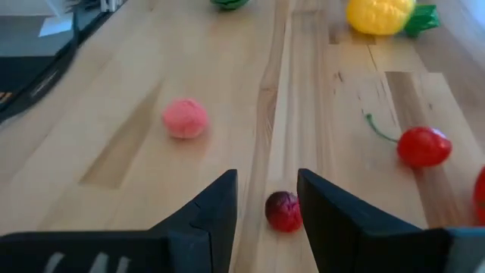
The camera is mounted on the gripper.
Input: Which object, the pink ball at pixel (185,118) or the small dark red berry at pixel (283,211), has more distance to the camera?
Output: the pink ball
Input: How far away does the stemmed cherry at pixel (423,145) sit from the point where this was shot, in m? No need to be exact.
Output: about 0.14 m
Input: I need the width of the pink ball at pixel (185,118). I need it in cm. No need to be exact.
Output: about 3 cm
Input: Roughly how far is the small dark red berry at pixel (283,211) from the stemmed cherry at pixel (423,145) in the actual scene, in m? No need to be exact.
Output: about 0.09 m
